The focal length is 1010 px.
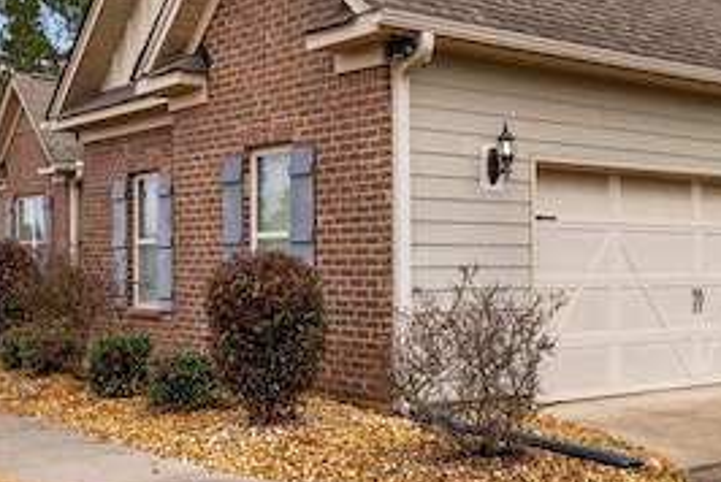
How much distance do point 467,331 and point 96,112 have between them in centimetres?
904

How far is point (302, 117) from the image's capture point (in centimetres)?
966

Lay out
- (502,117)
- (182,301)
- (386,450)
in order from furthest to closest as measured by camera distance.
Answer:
(182,301) > (502,117) > (386,450)

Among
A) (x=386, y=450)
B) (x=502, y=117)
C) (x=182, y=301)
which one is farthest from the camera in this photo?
(x=182, y=301)

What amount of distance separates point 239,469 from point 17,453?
77.2 inches

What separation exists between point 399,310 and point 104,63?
350 inches

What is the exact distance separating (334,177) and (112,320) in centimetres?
515

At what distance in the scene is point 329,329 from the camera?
9.01 metres

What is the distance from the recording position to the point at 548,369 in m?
9.17

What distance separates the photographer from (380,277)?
846 centimetres

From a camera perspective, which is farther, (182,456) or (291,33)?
(291,33)

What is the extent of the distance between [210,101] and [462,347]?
5694mm

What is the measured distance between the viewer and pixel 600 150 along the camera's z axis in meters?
9.39

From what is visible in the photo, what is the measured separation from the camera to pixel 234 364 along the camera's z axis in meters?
8.05

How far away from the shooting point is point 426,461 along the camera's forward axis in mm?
6823

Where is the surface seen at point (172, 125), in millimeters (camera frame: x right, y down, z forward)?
(-2271, -1412, 12906)

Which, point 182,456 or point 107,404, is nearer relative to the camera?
point 182,456

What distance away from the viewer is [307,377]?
806cm

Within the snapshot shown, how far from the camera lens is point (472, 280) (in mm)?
8639

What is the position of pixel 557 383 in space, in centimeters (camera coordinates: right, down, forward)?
(184, 133, 927)

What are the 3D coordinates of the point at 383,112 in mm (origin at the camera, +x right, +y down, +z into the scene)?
(208, -1069, 8488)

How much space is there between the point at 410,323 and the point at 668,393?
11.6 feet

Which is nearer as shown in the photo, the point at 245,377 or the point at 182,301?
the point at 245,377
